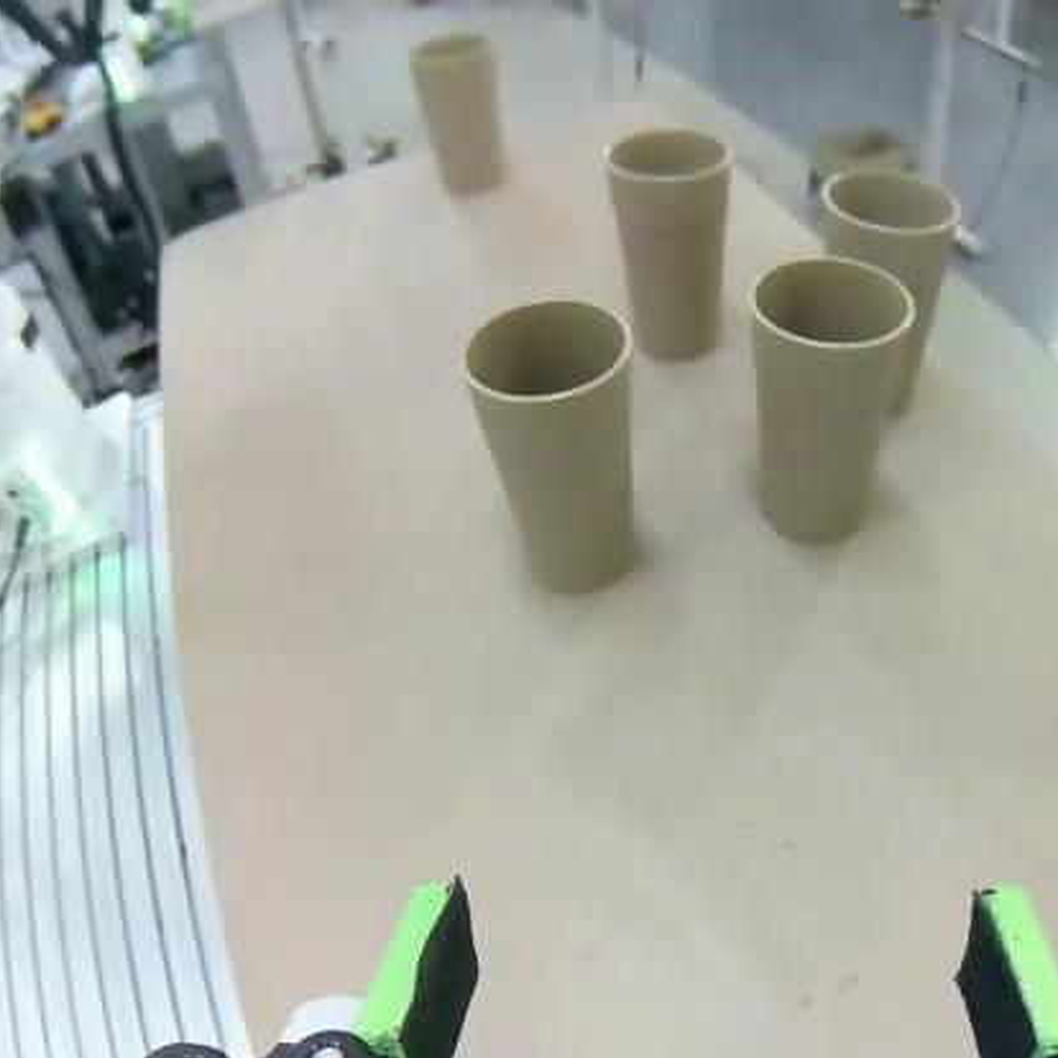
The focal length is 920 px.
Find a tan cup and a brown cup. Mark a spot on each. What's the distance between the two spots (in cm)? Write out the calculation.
Tan cup: pixel (548, 364), depth: about 50.2 cm
Brown cup: pixel (834, 320), depth: about 50.7 cm
Gap in the image plane: about 16.7 cm
Depth gap = 50.7 - 50.2 = 0.5 cm
Distance = sqrt(gap in the image plane^2 + depth gap^2) = sqrt(16.7^2 + 0.5^2) = 16.7 cm
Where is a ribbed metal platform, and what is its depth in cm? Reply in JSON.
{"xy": [37, 946], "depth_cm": 58.2}
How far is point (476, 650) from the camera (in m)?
0.544
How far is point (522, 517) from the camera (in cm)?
51.8
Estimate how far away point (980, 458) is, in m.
0.618
